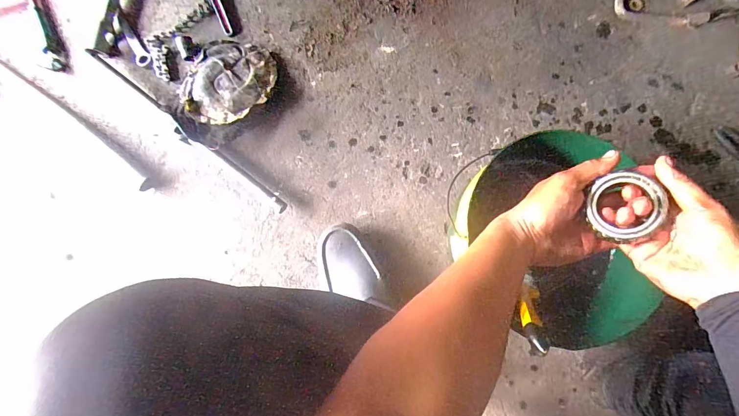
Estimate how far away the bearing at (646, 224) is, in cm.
39.9
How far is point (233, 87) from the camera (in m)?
0.685
